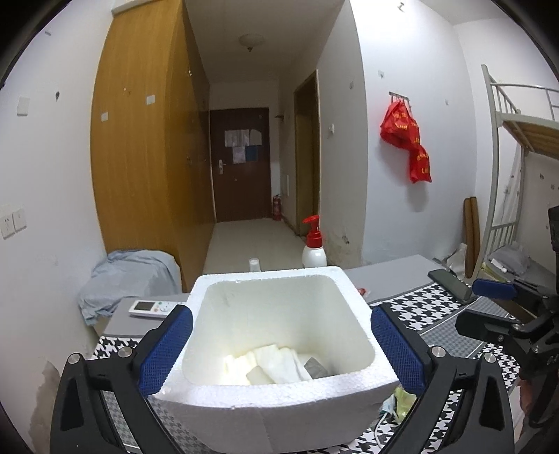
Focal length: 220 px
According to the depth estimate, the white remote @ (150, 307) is 1.3 ft from the camera.
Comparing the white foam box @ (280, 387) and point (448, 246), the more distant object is point (448, 246).
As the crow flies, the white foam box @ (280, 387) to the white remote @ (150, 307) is 1.4 ft.
